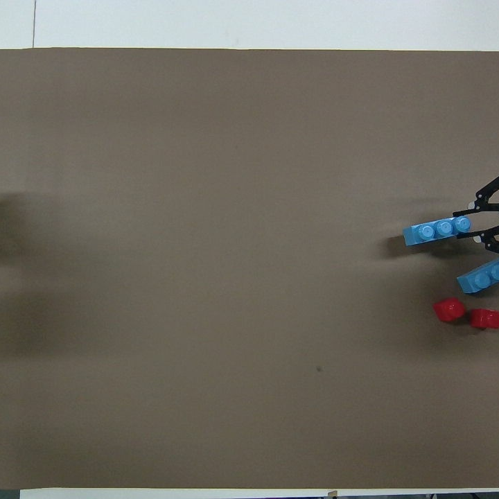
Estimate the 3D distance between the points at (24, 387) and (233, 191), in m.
0.503
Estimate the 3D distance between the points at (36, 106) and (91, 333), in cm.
43.4
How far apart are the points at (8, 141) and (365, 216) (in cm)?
67.3
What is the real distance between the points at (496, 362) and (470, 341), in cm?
5.9
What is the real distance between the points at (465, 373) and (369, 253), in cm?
27.0
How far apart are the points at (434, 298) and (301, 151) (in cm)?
35.7
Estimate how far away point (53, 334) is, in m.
0.842
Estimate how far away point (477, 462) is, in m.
0.815
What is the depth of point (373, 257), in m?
0.854
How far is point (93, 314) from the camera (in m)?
0.847
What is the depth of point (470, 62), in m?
0.896
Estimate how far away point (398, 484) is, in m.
0.813
